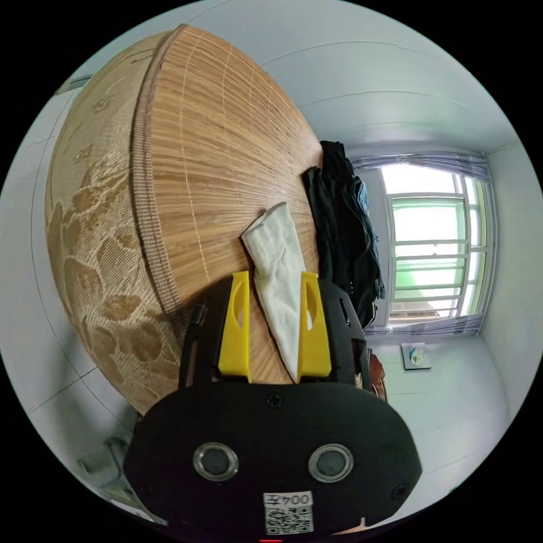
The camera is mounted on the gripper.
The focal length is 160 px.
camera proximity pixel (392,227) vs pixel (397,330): pixel (392,227)
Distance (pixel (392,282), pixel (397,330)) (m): 1.14
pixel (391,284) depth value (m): 2.49
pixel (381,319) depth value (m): 2.75
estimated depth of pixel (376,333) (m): 2.82
